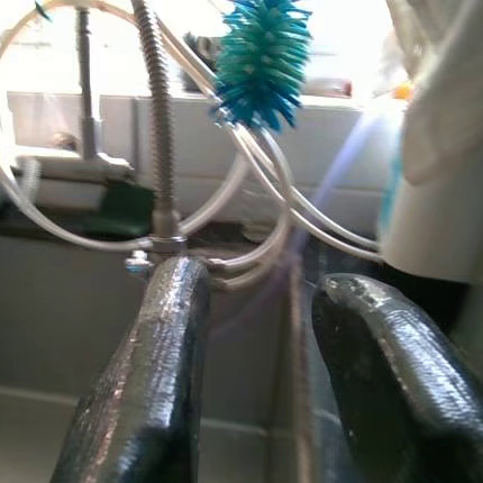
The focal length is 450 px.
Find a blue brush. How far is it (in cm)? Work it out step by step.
Position in the image: (266, 44)
Edge pixels: (219, 54), (303, 69)
Apparent size = sqrt((303 - 219)^2 + (69 - 54)^2) = 85 px
True size: about 5.3 cm
Depth = focal length * true size / apparent size = 450 * 5.3 / 85 = 28.1 cm
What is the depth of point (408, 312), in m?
0.070
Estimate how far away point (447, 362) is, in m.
0.061
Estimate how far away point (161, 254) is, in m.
0.322
